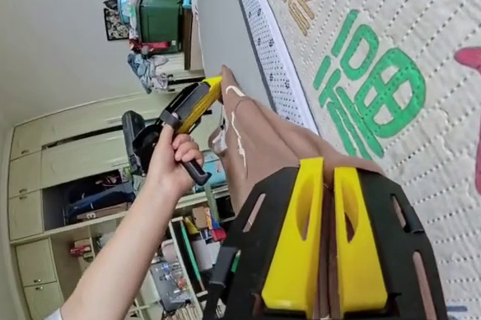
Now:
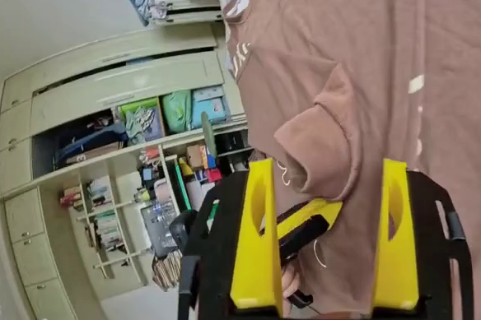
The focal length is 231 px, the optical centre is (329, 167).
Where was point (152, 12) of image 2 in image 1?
[154, 83]
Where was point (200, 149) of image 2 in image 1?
[204, 210]
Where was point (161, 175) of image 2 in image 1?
[168, 236]
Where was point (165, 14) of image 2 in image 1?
[167, 84]
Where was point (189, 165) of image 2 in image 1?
[195, 225]
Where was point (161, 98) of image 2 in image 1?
hidden
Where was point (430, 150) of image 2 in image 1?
out of view
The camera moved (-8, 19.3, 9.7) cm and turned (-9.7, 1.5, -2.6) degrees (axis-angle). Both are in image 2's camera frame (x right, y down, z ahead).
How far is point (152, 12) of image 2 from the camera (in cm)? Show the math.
In image 1: (154, 83)
Lens distortion: too large to triangulate
Estimated depth ≈ 119.9 cm
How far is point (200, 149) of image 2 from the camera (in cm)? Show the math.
In image 1: (204, 210)
Lens distortion: too large to triangulate
Estimated depth ≈ 195.7 cm
